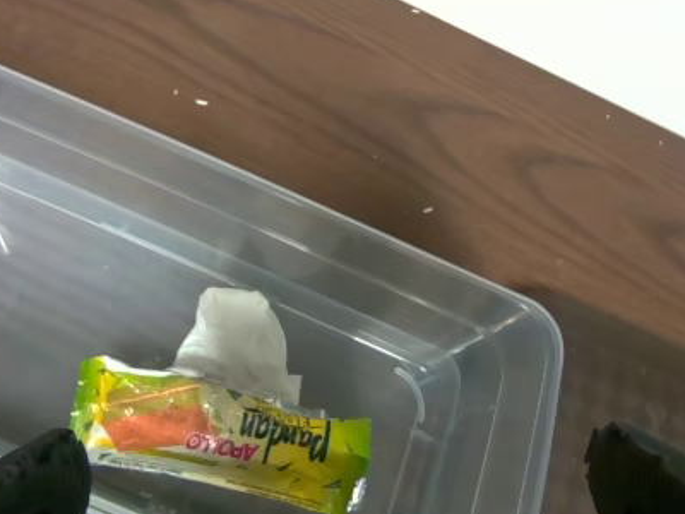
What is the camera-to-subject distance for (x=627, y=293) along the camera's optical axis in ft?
1.228

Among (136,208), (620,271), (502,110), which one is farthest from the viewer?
(502,110)

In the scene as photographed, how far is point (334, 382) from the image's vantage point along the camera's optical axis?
30.2cm

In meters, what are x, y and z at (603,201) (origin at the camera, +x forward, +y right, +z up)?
(0.405, 0.189, 0.040)

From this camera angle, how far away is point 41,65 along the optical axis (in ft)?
1.152

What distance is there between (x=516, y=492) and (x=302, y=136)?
0.253 metres

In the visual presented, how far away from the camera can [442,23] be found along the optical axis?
44.8 centimetres

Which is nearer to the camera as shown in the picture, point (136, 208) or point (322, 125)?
point (136, 208)

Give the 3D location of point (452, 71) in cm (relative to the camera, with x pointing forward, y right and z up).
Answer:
(42.7, 8.4, 14.2)

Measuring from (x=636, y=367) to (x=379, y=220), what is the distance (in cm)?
18.7

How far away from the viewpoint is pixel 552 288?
362 millimetres

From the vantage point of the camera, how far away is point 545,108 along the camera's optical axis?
432 mm

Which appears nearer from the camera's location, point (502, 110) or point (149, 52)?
point (149, 52)

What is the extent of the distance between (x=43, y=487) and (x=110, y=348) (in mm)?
218

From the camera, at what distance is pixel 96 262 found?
0.302 meters

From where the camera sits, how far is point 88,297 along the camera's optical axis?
0.962ft

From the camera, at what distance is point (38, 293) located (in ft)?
0.946

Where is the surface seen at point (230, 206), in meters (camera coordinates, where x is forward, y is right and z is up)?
(0.245, -0.049, 0.022)

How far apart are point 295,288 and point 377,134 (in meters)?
0.136

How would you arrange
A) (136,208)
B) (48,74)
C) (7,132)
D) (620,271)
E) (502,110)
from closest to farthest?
(7,132) → (136,208) → (48,74) → (620,271) → (502,110)

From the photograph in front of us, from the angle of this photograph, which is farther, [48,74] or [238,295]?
[48,74]

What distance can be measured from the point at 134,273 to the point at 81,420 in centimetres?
8.5

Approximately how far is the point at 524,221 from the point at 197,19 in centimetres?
26.9
